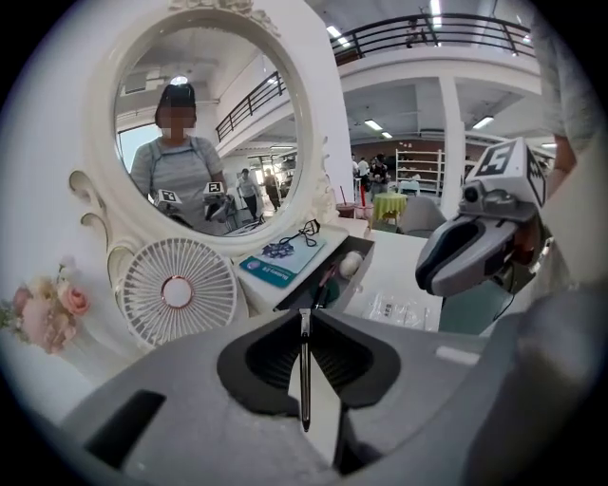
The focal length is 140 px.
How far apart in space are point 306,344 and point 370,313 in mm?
267

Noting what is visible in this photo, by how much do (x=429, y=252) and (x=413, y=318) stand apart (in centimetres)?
23.8

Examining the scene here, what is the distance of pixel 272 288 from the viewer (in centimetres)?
20.4

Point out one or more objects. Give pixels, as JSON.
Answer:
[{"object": "thin dark makeup pencil", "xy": [305, 380]}]

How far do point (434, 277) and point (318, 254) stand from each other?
193 millimetres

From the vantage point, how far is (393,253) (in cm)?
47.1

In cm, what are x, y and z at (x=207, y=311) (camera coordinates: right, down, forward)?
(-12.0, 9.2, 14.7)

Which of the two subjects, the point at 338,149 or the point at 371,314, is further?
the point at 338,149

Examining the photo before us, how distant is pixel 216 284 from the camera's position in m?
0.17

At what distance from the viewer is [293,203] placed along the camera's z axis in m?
0.41

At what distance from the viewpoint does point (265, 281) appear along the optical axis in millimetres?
217

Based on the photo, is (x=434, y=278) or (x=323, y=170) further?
(x=323, y=170)

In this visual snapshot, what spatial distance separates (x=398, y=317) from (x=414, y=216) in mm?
1068

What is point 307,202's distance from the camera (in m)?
0.42

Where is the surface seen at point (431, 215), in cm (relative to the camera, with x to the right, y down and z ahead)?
(104.7, -18.5, 94.1)

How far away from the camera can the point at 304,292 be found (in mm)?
267

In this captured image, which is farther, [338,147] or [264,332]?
[338,147]

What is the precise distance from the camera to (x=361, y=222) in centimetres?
54.8
